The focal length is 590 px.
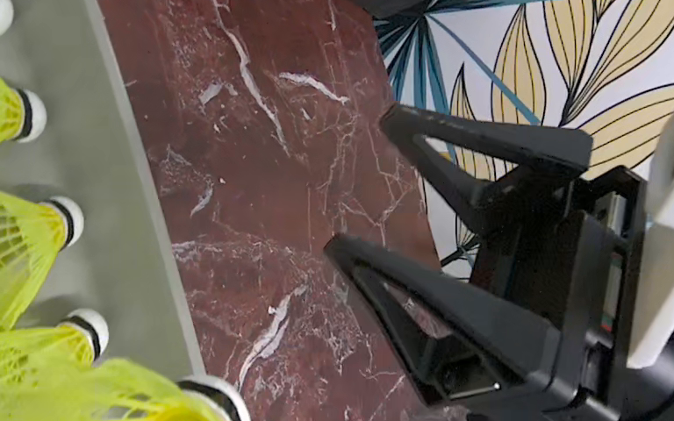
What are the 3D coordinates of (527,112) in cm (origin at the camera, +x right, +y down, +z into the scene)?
(22.1, -11.1, 75.5)

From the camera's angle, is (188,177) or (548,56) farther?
(548,56)

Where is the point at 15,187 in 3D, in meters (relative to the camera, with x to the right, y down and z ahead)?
(-0.169, -0.011, 0.287)

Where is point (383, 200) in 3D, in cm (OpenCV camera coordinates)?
(4.5, -1.0, 66.6)

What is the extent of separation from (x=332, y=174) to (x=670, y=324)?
1.307 feet

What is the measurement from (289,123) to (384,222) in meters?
0.17

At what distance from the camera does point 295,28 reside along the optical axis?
587 mm

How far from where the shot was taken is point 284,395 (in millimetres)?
443

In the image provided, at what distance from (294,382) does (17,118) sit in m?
0.28

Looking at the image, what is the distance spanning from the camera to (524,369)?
0.20 metres

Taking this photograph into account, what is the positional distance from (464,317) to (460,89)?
0.62m

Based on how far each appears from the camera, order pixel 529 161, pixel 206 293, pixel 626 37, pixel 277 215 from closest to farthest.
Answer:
pixel 529 161 → pixel 206 293 → pixel 277 215 → pixel 626 37

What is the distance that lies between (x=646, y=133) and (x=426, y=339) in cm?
56.3

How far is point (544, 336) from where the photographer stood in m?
0.21

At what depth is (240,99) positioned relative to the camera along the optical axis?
1.585ft

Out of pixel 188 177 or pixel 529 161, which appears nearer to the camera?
pixel 529 161

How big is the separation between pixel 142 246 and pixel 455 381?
0.16m

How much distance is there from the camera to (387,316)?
0.24 m

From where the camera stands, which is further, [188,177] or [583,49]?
[583,49]

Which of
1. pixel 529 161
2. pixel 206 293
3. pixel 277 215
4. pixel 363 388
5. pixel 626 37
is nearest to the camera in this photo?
pixel 529 161

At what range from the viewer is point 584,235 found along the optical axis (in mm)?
232

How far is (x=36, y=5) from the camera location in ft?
0.96

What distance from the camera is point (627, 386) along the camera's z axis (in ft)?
0.78
